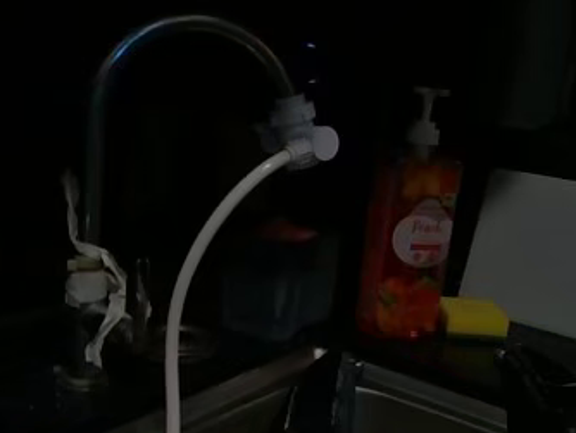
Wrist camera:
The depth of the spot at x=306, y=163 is 22.6 inches.
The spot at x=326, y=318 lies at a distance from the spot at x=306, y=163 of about 10.4 inches.
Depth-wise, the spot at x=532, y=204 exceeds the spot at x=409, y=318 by 4.6 inches.
